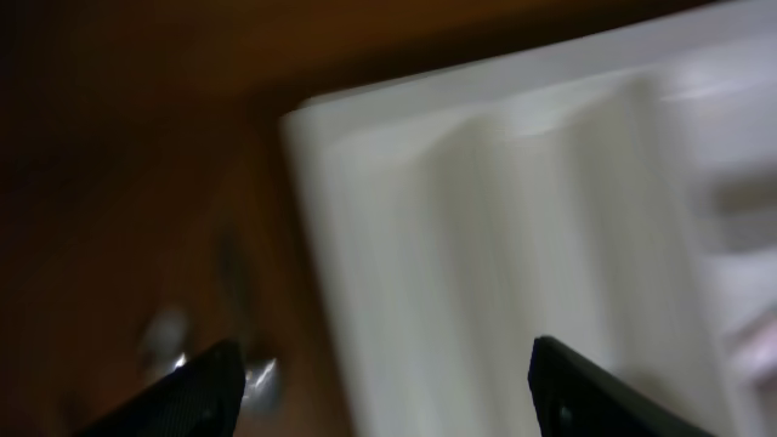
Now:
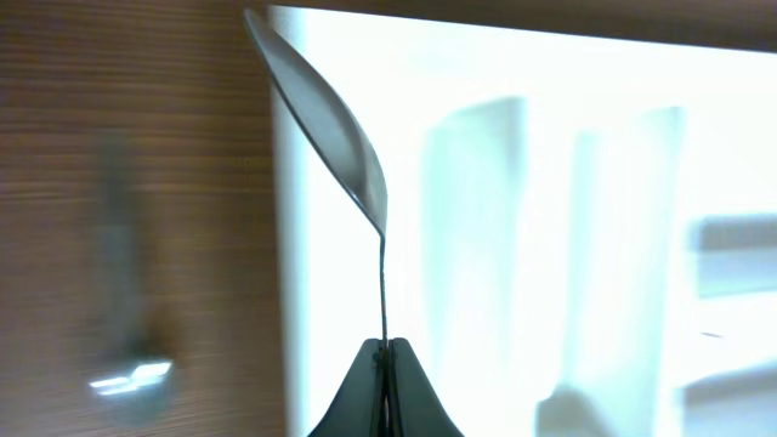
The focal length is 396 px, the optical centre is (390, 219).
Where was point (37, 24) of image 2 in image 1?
[181, 153]
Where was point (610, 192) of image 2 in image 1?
[628, 167]
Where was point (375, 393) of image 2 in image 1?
on the gripper
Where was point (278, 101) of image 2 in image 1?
hidden
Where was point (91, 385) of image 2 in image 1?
hidden
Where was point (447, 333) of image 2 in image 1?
[497, 321]
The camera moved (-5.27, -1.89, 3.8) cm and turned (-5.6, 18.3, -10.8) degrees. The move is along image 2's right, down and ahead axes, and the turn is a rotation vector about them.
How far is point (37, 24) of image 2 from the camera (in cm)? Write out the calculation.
Match in image 1: (181, 153)
Lens distortion: small
Without the rotation = (181, 153) rotated by (5.6, -18.3, 10.8) degrees = (-4, 24)
Disparity in x = -4 - 37 = -41 px
Pixels from centre = -4 - 390 = -394 px
Depth = (focal length * move right - pixels from centre * move ahead) / disparity = (396 * (-5.27) - (-394) * 3.8) / (-41) = (-2086.92 - (-1497.2)) / (-41) = -589.72 / (-41) = 14.4 cm
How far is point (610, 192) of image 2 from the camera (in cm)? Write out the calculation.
Match in image 1: (628, 167)
Lens distortion: small
Without the rotation = (628, 167) rotated by (5.6, -18.3, 10.8) degrees = (490, 166)
Disparity in x = 490 - 610 = -120 px
Pixels from centre = 490 - 390 = 100 px
Depth = (focal length * move right - pixels from centre * move ahead) / disparity = (396 * (-5.27) - 100 * 3.8) / (-120) = (-2086.92 - 380) / (-120) = -2466.92 / (-120) = 20.6 cm
